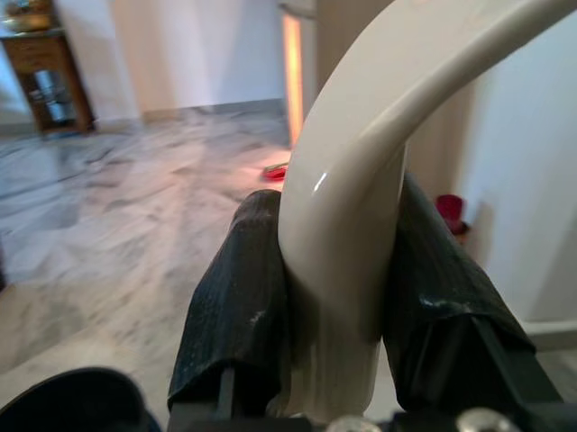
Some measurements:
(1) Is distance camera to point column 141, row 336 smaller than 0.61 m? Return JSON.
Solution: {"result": false}
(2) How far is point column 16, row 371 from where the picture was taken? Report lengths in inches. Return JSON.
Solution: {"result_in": 37.0}
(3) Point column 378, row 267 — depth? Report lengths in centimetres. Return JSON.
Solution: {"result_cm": 6.4}
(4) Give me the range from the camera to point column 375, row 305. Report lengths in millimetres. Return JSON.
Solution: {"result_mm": 69}
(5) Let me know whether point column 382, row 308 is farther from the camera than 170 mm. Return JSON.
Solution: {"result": false}
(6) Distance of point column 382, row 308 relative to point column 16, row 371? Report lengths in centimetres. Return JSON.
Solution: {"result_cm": 120.6}
